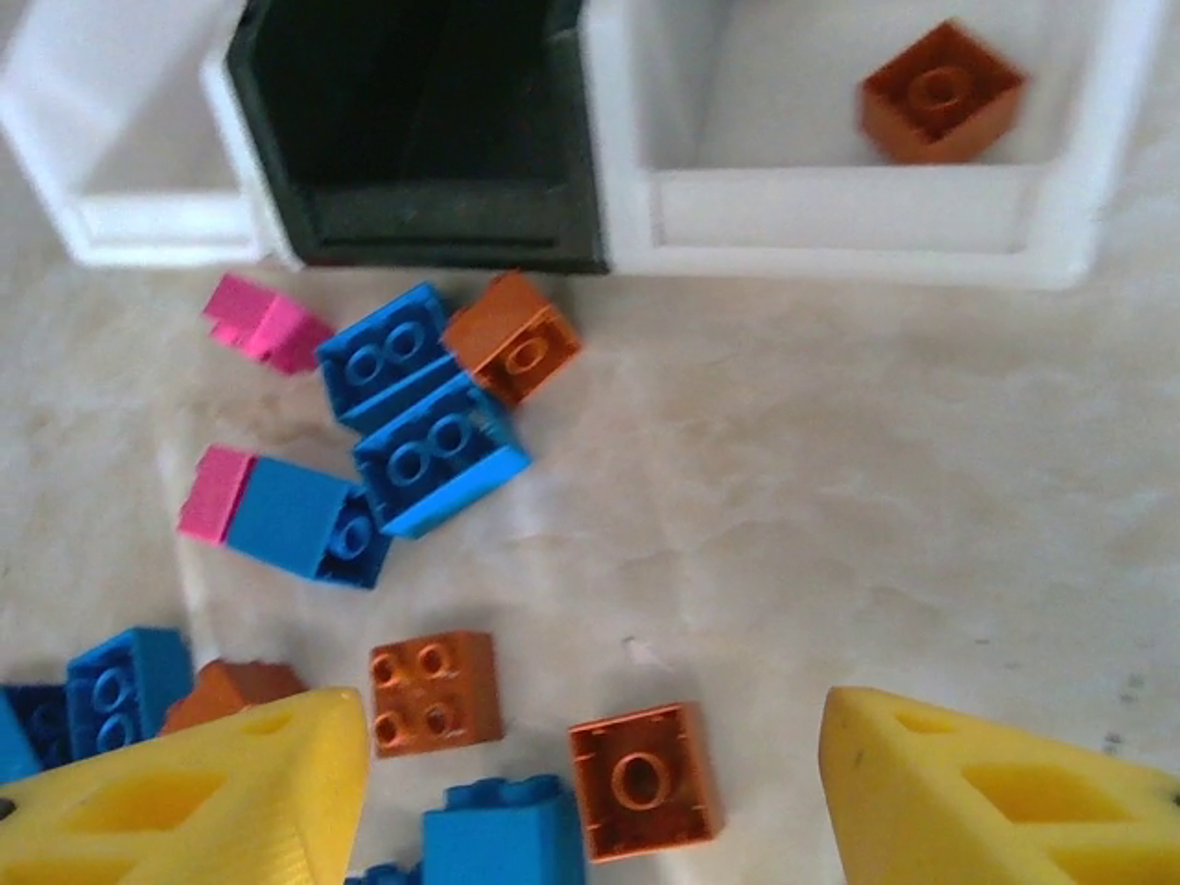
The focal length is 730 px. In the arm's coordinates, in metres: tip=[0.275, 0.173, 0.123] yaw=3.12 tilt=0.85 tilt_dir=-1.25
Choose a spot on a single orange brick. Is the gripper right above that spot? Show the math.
Single orange brick: at (941, 89)
Where the gripper would land: (741, 711)
Error right in the picture ≈ 0.071 m
Error up in the picture ≈ 0.166 m
Picture right, in the arm's axes = (cos(yaw), sin(yaw)) = (cos(3.12), sin(3.12)) = (-1.000, 0.022)
Picture up, in the arm's axes = (-sin(yaw), cos(yaw)) = (-0.022, -1.000)
Move = error right × picture right + error up × picture up = 0.071 × (-1.000, 0.022) + 0.166 × (-0.022, -1.000) = (-0.075, -0.164) m
Target = tip + move = (0.275, 0.173) + (-0.075, -0.164) = (0.200, 0.009) m
Length of the move = √((-0.075)² + (-0.164)²) = 0.180 m
Lined up (within 0.02 m)? 0.180 ≥ 0.02, so no
